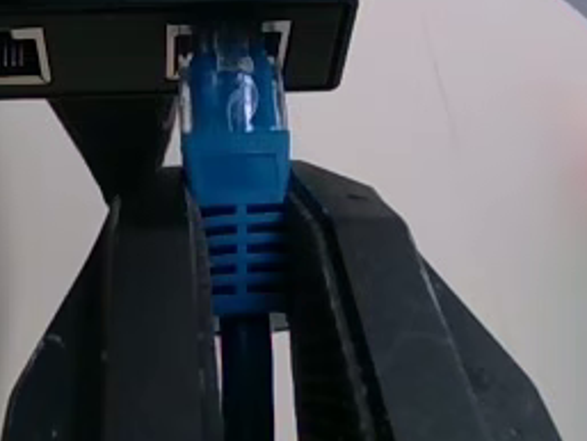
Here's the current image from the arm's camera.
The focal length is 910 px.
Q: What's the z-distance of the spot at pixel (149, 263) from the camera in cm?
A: Roughly 7.6 cm.
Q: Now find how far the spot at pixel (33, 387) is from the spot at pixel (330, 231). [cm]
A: Approximately 3.0 cm.
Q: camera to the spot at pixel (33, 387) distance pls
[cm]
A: 6.8 cm or so.
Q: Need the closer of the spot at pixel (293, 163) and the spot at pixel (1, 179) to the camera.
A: The spot at pixel (293, 163), by the look of it.
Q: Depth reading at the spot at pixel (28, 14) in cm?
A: Somewhere near 9.5 cm.
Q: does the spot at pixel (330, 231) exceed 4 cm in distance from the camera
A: yes
